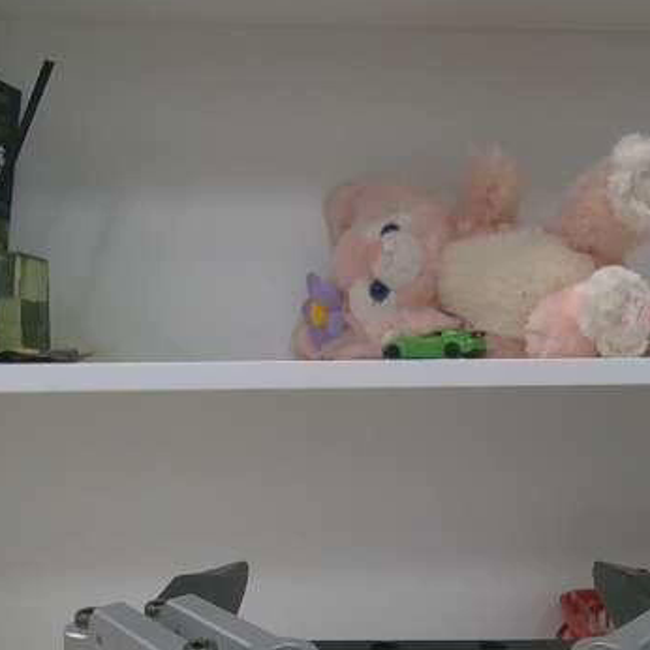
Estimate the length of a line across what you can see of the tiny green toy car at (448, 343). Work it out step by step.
True span ~ 7.8 cm
Edge pixels: (385, 346), (485, 342)
Span in pixels = sqrt((485 - 385)**2 + (346 - 342)**2) = 100 px
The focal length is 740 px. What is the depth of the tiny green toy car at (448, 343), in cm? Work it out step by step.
Depth = focal length * true span / span in pixels = 740 * 7.8 / 100 = 57.7 cm
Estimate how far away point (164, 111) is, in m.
0.696
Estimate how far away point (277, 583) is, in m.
0.729
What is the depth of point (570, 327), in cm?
53.7
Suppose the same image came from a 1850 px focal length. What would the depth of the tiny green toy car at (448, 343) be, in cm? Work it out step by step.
Depth = focal length * true span / span in pixels = 1850 * 7.8 / 100 = 144.3 cm
